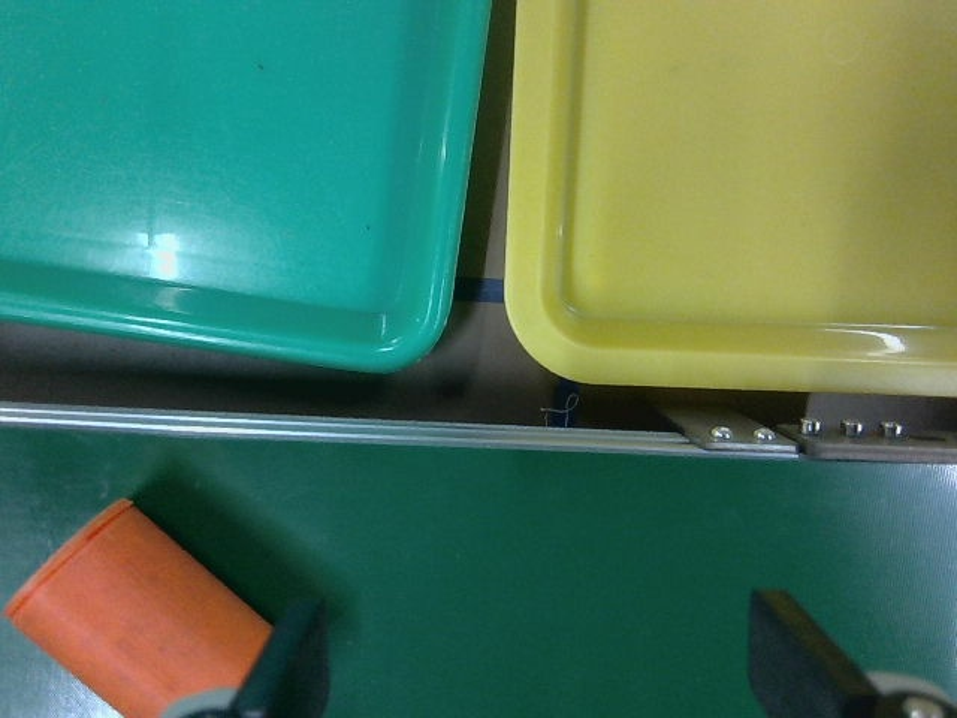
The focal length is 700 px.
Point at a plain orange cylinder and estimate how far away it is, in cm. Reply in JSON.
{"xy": [121, 605], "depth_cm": 21.5}
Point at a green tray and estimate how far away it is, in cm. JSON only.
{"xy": [234, 175], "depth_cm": 27.9}
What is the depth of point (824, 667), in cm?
11.2
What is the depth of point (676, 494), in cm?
23.1
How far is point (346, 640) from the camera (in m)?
0.239
